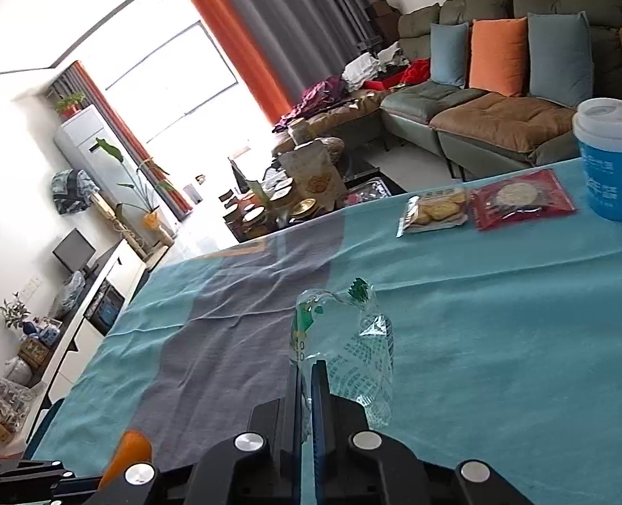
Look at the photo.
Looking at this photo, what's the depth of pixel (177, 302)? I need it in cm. 37.9 cm
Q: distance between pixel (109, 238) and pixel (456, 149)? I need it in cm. 317.6 cm
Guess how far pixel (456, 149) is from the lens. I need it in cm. 144.3 cm
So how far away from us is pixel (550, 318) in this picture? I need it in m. 0.154 m
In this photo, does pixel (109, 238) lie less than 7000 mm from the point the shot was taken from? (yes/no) yes
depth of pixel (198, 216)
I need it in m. 3.629 m
